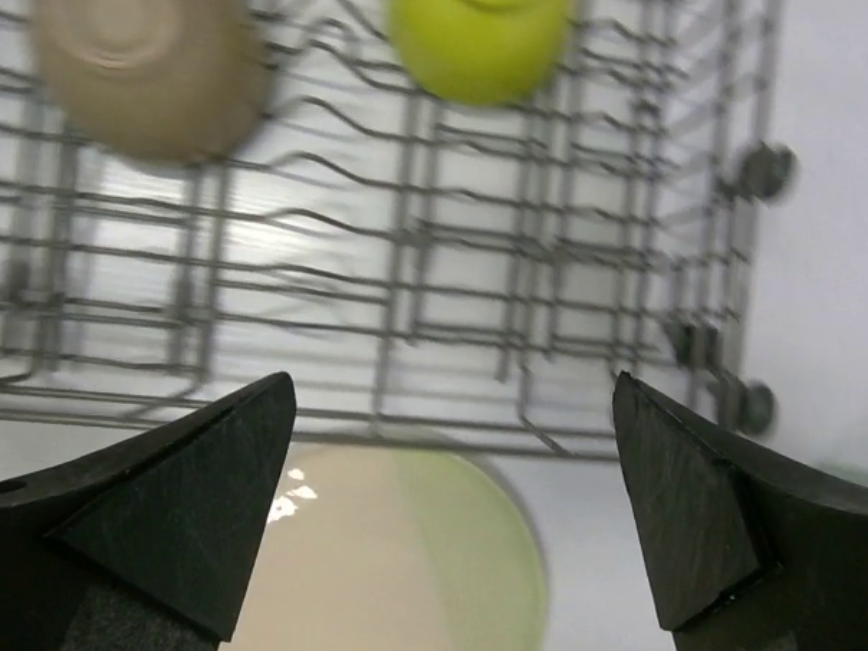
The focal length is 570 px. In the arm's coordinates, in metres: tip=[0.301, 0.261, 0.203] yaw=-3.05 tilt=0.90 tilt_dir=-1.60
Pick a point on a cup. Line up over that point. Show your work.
Cup: at (154, 68)
Going straight down, the gripper lands at: (419, 355)
Gap right in the image: about -0.125 m
Gap up in the image: about 0.136 m
Image right, in the arm's axes = (cos(yaw), sin(yaw)) = (cos(-3.05), sin(-3.05)) = (-0.996, -0.091)
Image up, in the arm's axes = (-sin(yaw), cos(yaw)) = (0.091, -0.996)
Move = gap right * image right + gap up * image up = -0.125 * (-0.996, -0.091) + 0.136 * (0.091, -0.996) = (0.137, -0.124) m
New position = tip + move = (0.301, 0.261) + (0.137, -0.124) = (0.438, 0.137) m
Distance to move = sqrt(0.137^2 + (-0.124)^2) = 0.185 m
Lined up already (within 0.02 m)? 0.185 >= 0.02, so no
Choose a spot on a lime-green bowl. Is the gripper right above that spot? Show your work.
Lime-green bowl: at (480, 42)
Going straight down, the gripper lands at: (419, 355)
Gap right in the image: about 0.028 m
Gap up in the image: about 0.165 m
Image right, in the arm's axes = (cos(yaw), sin(yaw)) = (cos(-3.05), sin(-3.05)) = (-0.996, -0.091)
Image up, in the arm's axes = (-sin(yaw), cos(yaw)) = (0.091, -0.996)
Move = gap right * image right + gap up * image up = 0.028 * (-0.996, -0.091) + 0.165 * (0.091, -0.996) = (-0.013, -0.167) m
New position = tip + move = (0.301, 0.261) + (-0.013, -0.167) = (0.288, 0.094) m
Distance to move = sqrt((-0.013)^2 + (-0.167)^2) = 0.168 m
Lined up (within 0.02 m)? 0.168 >= 0.02, so no
